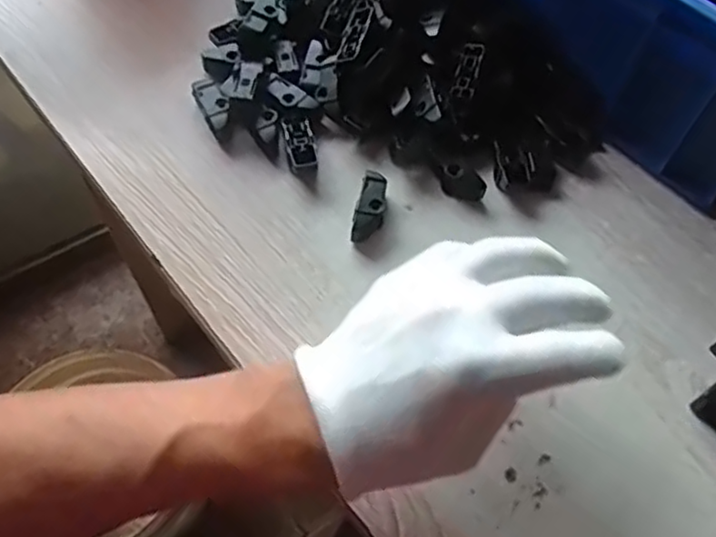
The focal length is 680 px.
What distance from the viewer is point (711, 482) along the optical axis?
1.173 feet

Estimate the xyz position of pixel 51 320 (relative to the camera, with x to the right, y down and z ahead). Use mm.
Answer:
(-530, 89, 1191)

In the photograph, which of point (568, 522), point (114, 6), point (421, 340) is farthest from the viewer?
point (114, 6)

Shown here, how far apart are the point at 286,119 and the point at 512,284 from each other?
0.217m

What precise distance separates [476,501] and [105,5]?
0.450m

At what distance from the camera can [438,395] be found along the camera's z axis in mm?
272

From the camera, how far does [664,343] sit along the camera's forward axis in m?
0.400

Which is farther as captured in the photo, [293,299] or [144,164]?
[144,164]

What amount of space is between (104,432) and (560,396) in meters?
0.237

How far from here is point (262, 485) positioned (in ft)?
0.973

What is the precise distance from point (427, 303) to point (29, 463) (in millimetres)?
183

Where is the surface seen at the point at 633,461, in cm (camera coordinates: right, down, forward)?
(14.8, 10.3, 36.2)

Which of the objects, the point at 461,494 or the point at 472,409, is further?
the point at 461,494

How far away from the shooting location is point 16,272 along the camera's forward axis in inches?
45.86

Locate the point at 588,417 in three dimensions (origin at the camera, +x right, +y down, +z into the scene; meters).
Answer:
(0.127, 0.082, 0.374)

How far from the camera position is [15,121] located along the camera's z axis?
1.452 metres

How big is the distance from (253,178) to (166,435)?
20.0cm

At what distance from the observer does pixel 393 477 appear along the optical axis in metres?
0.295

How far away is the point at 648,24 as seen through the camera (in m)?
0.387

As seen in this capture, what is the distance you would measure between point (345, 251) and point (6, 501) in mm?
221

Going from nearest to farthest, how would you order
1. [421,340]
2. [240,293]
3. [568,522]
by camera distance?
[421,340]
[568,522]
[240,293]

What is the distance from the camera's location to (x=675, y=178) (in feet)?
1.478
